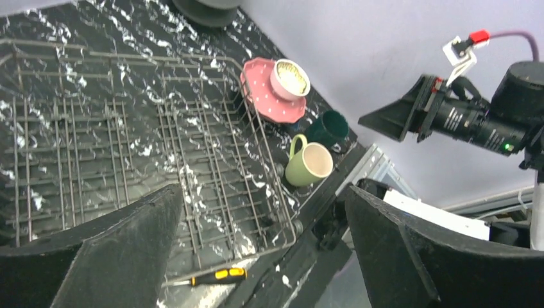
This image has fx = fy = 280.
If you stretched a string from pixel [218, 24] straight to pixel [303, 276], how long would it be in centimeters?
Approx. 69.8 centimetres
How far back from pixel [67, 283] is pixel [280, 235] along the optical axis in centimeters?
Approx. 56.1 centimetres
distance from camera to pixel [260, 144] in centimeters?
Approx. 69.1 centimetres
Which one is deeper in the image, pixel [203, 168] or pixel [218, 24]?
Pixel [218, 24]
Give me the range from the camera to pixel [127, 22]. In centimeters, please.
Approx. 66.1 centimetres
Let me know the depth of pixel [303, 276]. In centimeters, please.
Approx. 60.1 centimetres
